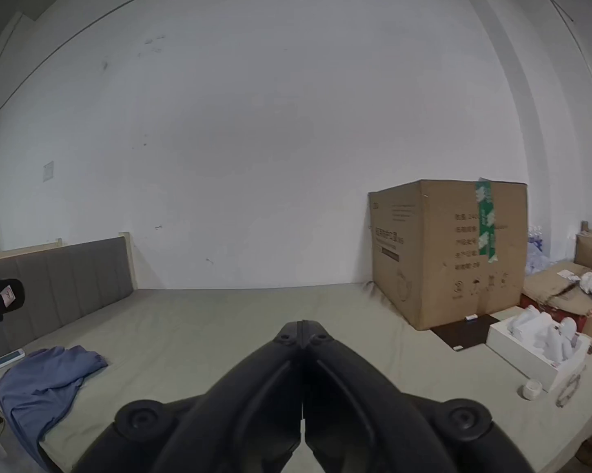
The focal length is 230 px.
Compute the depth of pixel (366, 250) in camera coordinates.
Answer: 1258 millimetres
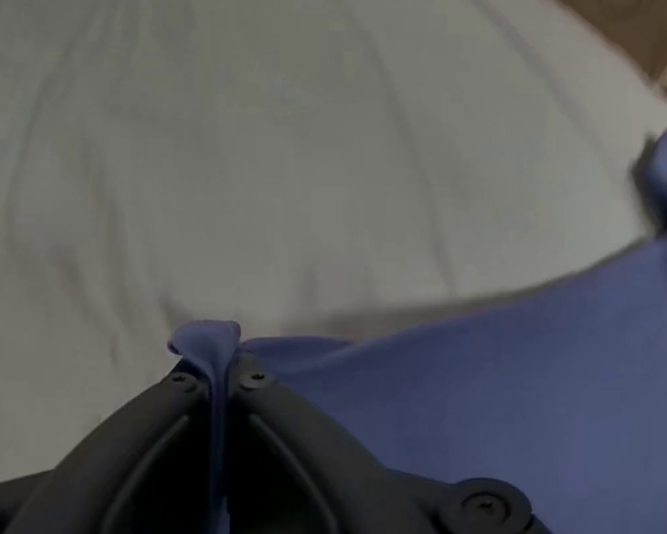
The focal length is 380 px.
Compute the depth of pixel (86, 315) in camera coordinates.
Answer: 156 millimetres
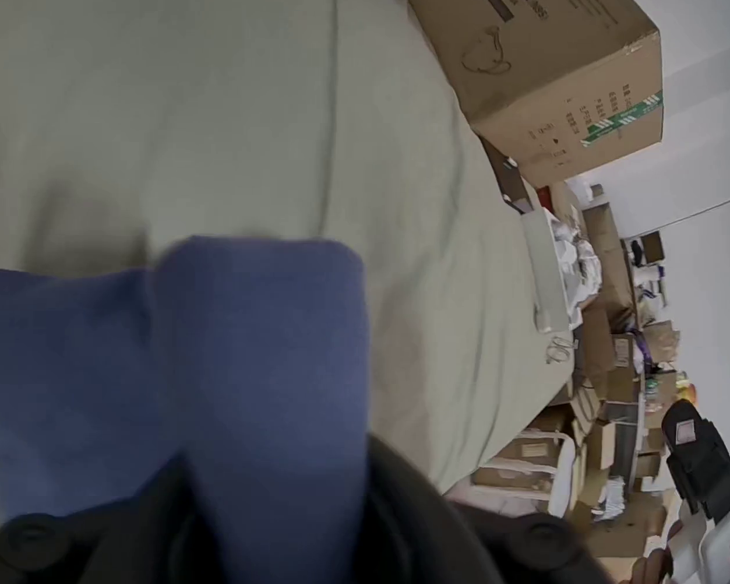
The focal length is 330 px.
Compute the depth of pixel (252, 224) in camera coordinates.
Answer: 218 millimetres
